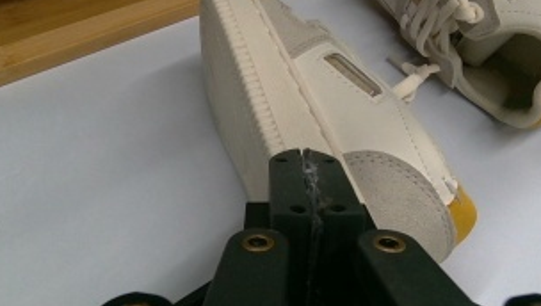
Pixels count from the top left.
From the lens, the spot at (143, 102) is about 21.4 cm away.
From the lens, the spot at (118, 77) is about 22.3 cm away.
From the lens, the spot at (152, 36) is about 24.8 cm away.
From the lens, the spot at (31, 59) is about 21.3 cm away.
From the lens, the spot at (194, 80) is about 22.8 cm away.
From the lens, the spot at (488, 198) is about 19.8 cm away.
